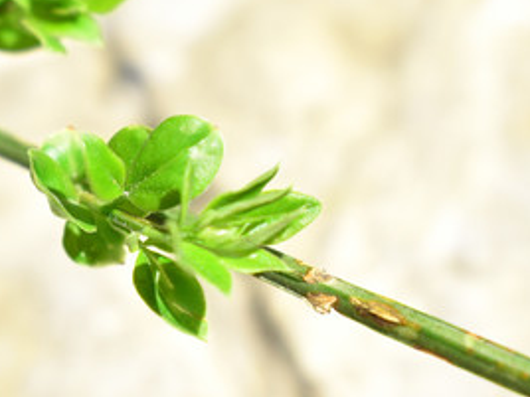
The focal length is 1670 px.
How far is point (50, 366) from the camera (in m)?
0.249
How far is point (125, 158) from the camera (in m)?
0.165
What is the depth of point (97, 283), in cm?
26.0
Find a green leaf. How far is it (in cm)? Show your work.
Position in the image: (271, 216)
Edge pixels: (214, 226), (321, 206)
Size in the image = √((321 − 214)² + (226 − 206)²) = 109 px
Physical size ≈ 1.0 cm
Distance = focal length × physical size ÷ size in the image = 1670 × 1.0 ÷ 109 = 15.3 cm
